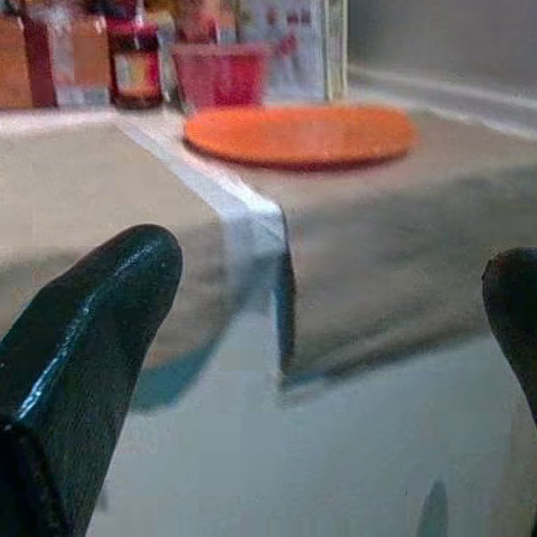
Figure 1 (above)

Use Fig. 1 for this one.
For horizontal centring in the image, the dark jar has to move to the right.
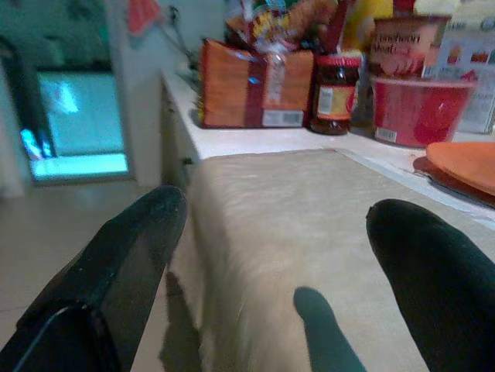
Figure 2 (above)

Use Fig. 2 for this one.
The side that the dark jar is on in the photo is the right.
